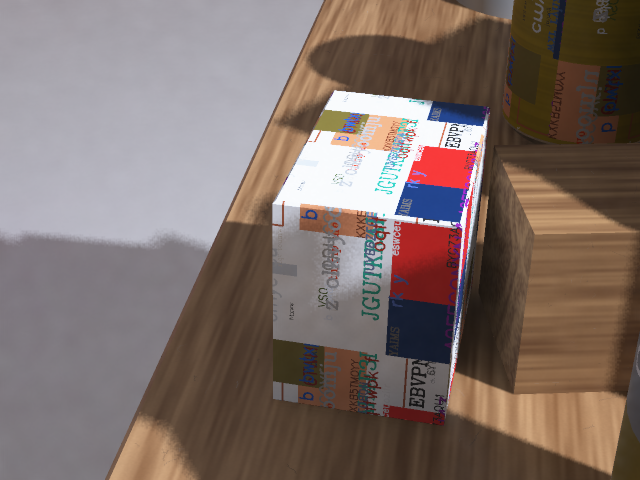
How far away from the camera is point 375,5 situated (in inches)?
25.17

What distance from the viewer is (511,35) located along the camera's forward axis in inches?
19.14

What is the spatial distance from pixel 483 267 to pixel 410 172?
0.074 metres

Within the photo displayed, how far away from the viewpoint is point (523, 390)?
34.2cm

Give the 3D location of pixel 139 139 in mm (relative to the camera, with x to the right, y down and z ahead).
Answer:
(-371, -206, 2350)

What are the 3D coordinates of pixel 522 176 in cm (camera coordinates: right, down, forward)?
(6.1, -1.9, 34.4)

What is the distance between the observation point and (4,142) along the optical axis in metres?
2.327

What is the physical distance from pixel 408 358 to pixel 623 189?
0.271 feet

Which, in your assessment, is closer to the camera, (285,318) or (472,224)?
(285,318)

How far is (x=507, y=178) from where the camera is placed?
34.5cm

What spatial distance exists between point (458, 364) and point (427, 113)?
78mm

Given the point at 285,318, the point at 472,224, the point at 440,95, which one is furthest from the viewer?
the point at 440,95

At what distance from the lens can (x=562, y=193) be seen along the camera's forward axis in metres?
0.335

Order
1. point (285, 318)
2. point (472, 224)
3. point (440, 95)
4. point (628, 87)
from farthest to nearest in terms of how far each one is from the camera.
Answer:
point (440, 95) > point (628, 87) > point (472, 224) > point (285, 318)

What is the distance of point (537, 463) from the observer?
12.46 inches

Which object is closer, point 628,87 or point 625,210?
point 625,210

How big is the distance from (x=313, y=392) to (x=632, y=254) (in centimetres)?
9.9

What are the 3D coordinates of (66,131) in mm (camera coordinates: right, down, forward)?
(-526, -225, 2376)

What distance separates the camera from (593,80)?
46.2 centimetres

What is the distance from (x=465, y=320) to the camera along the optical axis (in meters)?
0.375

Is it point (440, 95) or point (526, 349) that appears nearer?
point (526, 349)

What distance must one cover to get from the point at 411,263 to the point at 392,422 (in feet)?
0.176

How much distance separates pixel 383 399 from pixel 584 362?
6.1cm
